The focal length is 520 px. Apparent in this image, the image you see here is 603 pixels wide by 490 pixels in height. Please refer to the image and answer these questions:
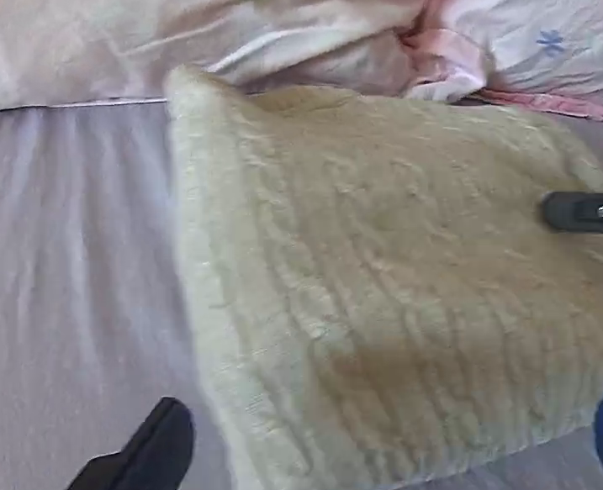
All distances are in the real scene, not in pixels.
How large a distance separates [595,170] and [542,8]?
0.534 ft

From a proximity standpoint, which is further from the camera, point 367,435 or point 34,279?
point 34,279

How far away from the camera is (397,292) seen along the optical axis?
161 mm

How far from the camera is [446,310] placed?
15.7cm

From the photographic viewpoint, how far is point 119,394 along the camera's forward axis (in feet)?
0.59

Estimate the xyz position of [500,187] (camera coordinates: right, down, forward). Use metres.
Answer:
(0.090, -0.027, 0.223)

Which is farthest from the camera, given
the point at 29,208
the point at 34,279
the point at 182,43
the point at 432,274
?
the point at 182,43

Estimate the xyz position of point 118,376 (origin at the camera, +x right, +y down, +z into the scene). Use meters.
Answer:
(-0.071, 0.048, 0.184)

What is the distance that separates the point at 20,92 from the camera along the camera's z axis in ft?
0.91

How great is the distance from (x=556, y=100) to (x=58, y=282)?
423mm

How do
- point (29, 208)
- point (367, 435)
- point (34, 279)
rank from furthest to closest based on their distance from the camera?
1. point (29, 208)
2. point (34, 279)
3. point (367, 435)

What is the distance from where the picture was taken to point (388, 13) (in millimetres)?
333

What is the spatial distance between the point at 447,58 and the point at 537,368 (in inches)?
11.28

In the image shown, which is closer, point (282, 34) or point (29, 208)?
point (29, 208)

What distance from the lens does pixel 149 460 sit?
0.302 feet

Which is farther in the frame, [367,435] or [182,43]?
[182,43]

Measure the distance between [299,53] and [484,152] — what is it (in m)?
0.14

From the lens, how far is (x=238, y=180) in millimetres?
192

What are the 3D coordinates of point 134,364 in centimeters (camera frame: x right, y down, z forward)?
(-6.5, 4.5, 18.9)

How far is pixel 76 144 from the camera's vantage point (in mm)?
273

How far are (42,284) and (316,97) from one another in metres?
0.18

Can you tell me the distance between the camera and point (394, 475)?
0.476 feet

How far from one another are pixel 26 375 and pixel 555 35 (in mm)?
419
